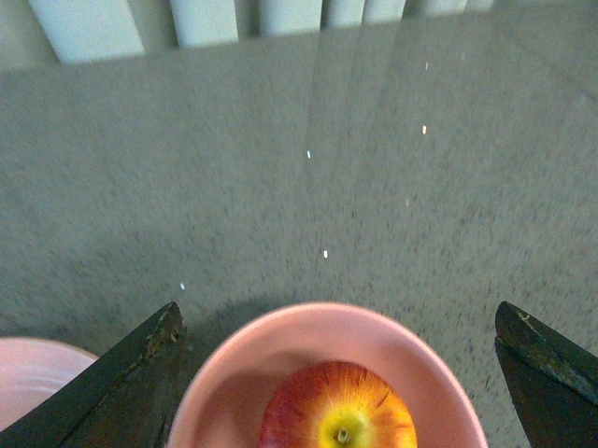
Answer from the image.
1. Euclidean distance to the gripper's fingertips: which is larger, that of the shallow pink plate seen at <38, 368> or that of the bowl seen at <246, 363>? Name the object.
the shallow pink plate
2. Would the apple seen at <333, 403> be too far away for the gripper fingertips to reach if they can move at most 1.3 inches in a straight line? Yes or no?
yes
